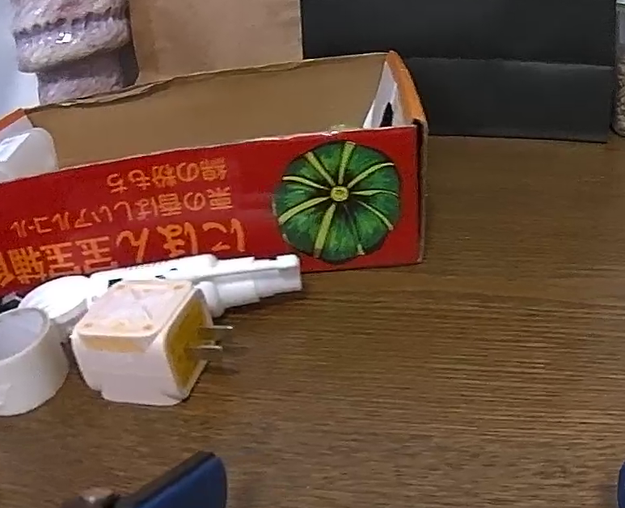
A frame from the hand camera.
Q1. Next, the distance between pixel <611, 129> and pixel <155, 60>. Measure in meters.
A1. 0.454m

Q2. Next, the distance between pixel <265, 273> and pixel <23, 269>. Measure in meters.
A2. 0.144m

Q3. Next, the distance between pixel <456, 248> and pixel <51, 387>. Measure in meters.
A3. 0.206m

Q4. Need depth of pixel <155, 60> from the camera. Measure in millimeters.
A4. 602mm

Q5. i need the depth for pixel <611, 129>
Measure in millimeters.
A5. 463mm

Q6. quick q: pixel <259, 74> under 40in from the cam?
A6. yes

